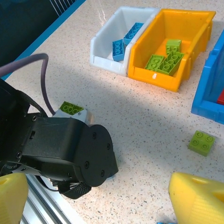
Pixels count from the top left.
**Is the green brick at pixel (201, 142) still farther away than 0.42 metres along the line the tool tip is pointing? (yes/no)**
No.

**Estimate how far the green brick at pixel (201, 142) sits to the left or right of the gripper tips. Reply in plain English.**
Lining my fingers up with the green brick at pixel (201, 142) takes a sideways move of 179 millimetres right.

